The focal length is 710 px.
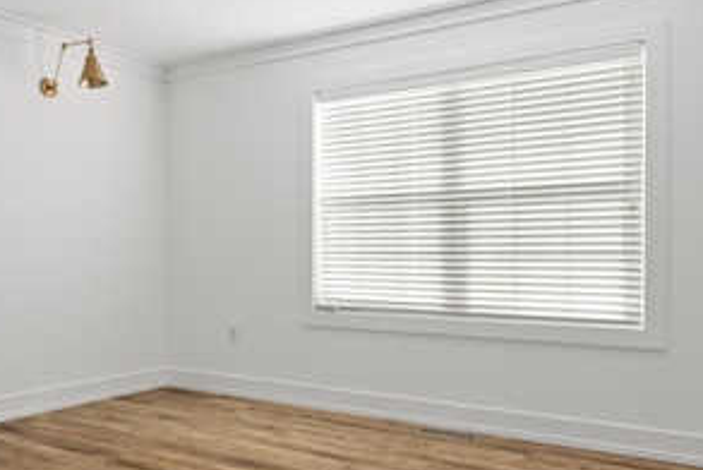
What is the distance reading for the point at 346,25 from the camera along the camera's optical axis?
14.7 ft

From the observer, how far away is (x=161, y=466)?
322cm

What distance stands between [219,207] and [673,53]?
293 cm

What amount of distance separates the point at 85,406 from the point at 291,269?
163 cm

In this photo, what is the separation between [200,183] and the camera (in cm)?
511

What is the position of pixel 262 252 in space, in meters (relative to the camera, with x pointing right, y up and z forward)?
(-0.63, -0.13, 4.84)

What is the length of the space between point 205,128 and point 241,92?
39 cm

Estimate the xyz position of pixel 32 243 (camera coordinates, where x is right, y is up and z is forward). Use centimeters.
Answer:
(-201, -5, 424)

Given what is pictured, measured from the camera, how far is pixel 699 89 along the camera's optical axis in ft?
11.8

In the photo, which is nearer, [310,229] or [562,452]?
[562,452]

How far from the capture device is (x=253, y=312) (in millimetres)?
4855

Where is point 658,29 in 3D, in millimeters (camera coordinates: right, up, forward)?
(1476, 998, 3673)

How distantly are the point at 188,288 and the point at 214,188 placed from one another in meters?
0.78

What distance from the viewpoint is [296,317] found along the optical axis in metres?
4.69

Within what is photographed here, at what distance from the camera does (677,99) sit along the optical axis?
3.63 metres

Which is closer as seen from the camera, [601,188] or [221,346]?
[601,188]

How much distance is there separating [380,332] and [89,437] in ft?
5.95

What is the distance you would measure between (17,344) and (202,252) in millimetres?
1452

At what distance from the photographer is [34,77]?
428cm

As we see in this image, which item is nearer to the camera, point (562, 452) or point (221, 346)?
point (562, 452)

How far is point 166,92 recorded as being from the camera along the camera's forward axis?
5266 millimetres
